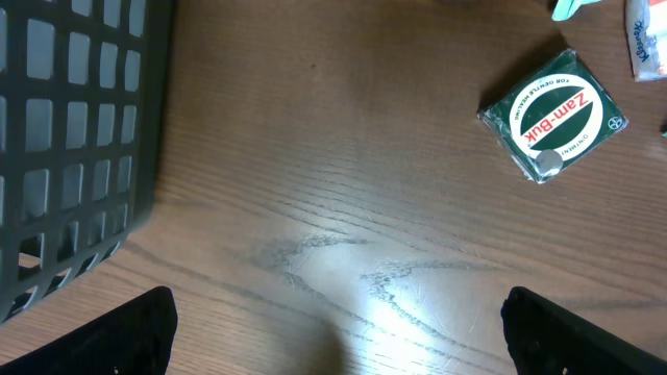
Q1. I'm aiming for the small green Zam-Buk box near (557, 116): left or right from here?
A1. right

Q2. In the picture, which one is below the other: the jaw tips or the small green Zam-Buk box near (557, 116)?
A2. The jaw tips

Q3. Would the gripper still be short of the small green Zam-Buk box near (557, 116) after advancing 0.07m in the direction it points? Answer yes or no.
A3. Yes

